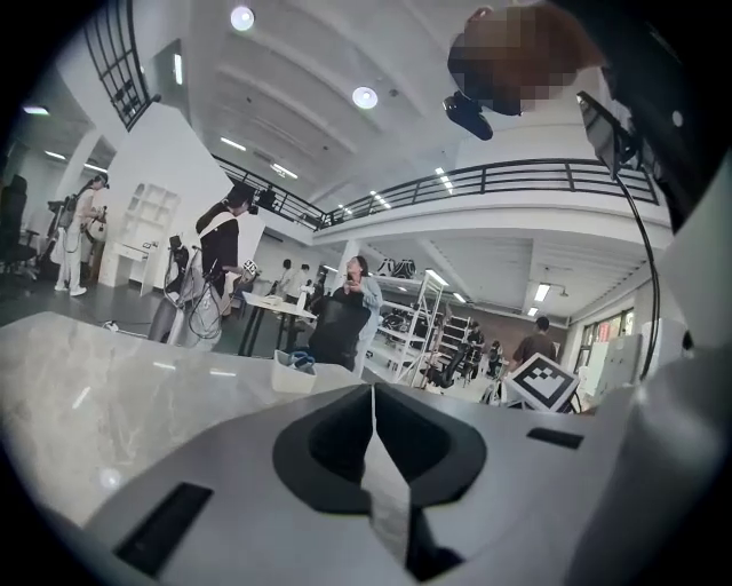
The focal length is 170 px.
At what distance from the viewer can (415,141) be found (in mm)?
3284

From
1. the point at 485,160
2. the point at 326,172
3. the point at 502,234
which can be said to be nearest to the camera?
the point at 502,234

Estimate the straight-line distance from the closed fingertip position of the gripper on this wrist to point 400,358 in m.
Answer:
2.41

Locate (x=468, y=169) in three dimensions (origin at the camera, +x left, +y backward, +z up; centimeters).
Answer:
(-161.3, -219.4, 204.1)

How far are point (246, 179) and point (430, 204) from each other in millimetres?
5152

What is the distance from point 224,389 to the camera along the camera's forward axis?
32.8 centimetres

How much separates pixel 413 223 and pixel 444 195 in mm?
937

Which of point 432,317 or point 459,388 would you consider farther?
point 459,388

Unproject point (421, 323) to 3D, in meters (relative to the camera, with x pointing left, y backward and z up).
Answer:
(-0.940, -2.973, -0.492)

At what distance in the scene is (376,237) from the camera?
3193 mm

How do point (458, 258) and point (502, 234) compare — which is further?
point (458, 258)

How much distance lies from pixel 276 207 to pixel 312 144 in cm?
266.3

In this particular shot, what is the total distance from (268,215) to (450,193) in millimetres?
4589

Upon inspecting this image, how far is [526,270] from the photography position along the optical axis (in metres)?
2.76

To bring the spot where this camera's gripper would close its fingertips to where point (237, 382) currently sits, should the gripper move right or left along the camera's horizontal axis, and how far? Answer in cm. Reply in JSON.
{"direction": "left", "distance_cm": 36.8}

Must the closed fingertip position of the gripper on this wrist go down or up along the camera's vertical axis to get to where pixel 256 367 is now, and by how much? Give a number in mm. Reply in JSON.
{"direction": "down", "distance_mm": 183}

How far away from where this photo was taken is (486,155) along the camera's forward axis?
2092 mm

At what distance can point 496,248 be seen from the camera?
2617 mm

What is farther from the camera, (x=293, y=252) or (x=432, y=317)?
(x=293, y=252)

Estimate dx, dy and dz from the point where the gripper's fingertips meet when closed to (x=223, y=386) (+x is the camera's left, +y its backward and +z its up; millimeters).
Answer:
(383, -227, -181)

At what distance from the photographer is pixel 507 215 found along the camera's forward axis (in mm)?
1605

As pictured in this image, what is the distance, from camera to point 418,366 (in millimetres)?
2647

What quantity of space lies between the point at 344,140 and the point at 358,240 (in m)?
3.98

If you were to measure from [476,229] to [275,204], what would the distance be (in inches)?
220.32

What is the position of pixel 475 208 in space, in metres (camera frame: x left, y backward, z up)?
(-1.374, -1.879, 1.123)

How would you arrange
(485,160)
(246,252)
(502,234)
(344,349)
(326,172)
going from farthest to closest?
(326,172), (246,252), (485,160), (502,234), (344,349)

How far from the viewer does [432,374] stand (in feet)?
8.58
